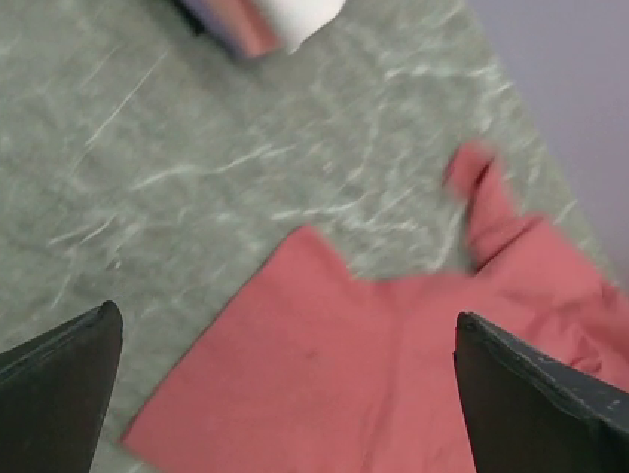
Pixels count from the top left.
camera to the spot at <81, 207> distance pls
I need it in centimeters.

Depth: 31.7 cm.

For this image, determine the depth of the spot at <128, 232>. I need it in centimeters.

That's 33.3 cm.

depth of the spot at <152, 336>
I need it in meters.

Depth: 0.337 m.

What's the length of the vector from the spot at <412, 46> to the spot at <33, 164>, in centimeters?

The distance is about 34.8 cm.

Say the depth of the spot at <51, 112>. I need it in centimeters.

Close to 31.1 cm.

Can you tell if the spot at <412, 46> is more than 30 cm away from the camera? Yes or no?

yes

